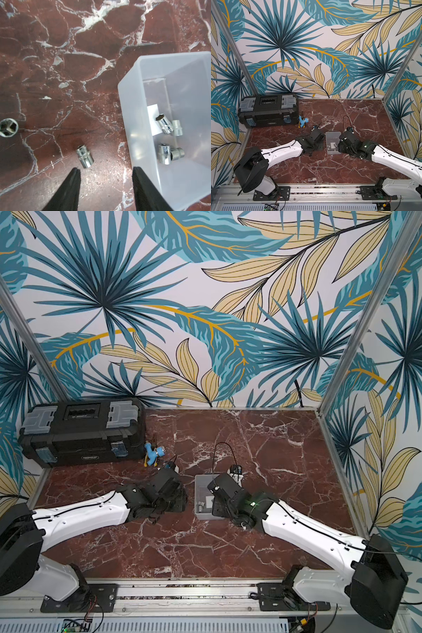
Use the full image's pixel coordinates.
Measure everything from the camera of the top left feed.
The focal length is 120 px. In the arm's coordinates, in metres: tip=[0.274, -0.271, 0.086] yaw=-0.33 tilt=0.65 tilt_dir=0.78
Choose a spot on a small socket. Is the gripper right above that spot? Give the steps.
Small socket: at (85, 158)
Spot straight below the gripper: (89, 149)
Offset right in the picture ≈ -0.005 m
Offset up in the picture ≈ -0.010 m
Picture right, in the arm's axes = (cos(yaw), sin(yaw)) = (cos(-0.33), sin(-0.33)) = (0.946, -0.324)
Picture up, in the arm's axes = (-sin(yaw), cos(yaw)) = (0.324, 0.946)
Move = offset right × picture right + offset up × picture up = -0.005 × (0.946, -0.324) + (-0.010) × (0.324, 0.946) = (-0.008, -0.008) m
Goal = tip + move = (0.274, -0.271) + (-0.008, -0.008) = (0.266, -0.279) m
Distance to move = √((-0.008)² + (-0.008)²) = 0.011 m
Lined up (within 0.02 m)? 0.011 < 0.02, so yes
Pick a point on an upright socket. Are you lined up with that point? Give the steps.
Upright socket: at (7, 127)
Spot straight below the gripper: (89, 149)
Offset right in the picture ≈ -0.087 m
Offset up in the picture ≈ 0.032 m
Picture right, in the arm's axes = (cos(yaw), sin(yaw)) = (cos(-0.33), sin(-0.33)) = (0.946, -0.324)
Picture up, in the arm's axes = (-sin(yaw), cos(yaw)) = (0.324, 0.946)
Move = offset right × picture right + offset up × picture up = -0.087 × (0.946, -0.324) + 0.032 × (0.324, 0.946) = (-0.072, 0.058) m
Goal = tip + move = (0.274, -0.271) + (-0.072, 0.058) = (0.202, -0.213) m
Distance to move = √((-0.072)² + 0.058²) = 0.092 m
Lined up (within 0.02 m)? 0.092 ≥ 0.02, so no
